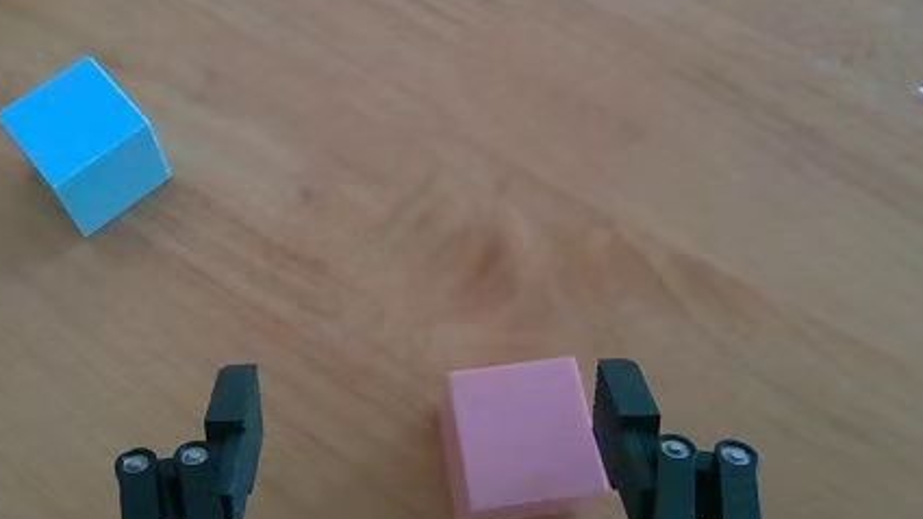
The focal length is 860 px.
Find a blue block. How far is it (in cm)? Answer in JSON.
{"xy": [83, 133], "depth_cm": 22.3}
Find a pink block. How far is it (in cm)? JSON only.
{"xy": [517, 420], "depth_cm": 18.7}
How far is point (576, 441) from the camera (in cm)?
18.5
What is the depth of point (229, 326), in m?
0.229
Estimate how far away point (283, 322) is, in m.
0.230
